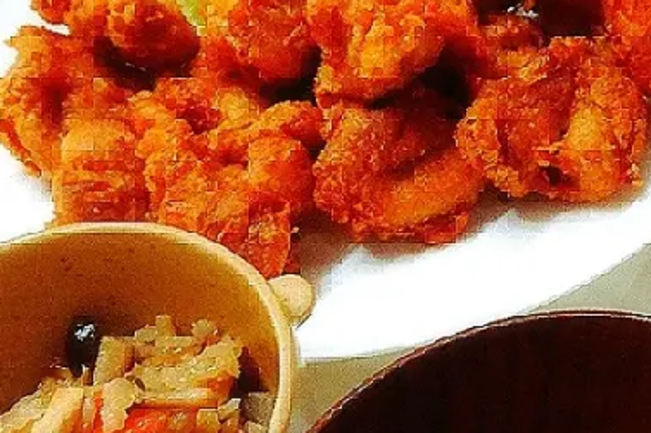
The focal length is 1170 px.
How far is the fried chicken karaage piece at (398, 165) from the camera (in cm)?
32.3
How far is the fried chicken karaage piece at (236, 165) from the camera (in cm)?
33.1
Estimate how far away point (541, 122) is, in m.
0.326
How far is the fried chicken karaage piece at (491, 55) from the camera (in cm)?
35.4
